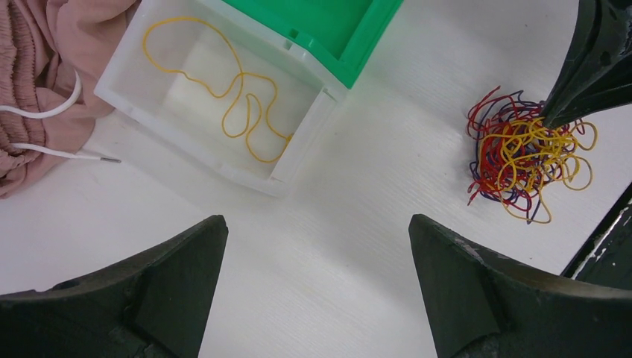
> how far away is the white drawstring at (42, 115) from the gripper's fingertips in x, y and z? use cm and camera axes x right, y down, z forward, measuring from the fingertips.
[-25.5, -7.9, 14.5]
